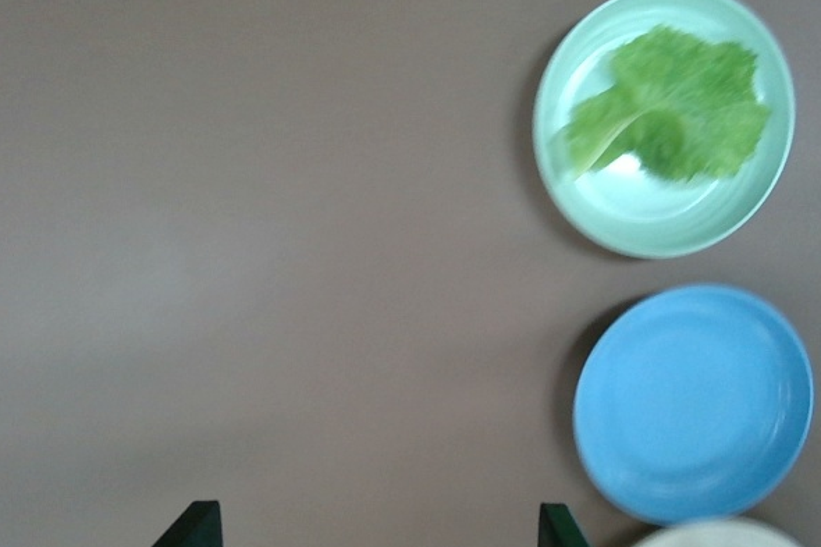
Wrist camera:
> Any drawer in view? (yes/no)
no
> Where in the image can you see the lettuce?
[674, 102]
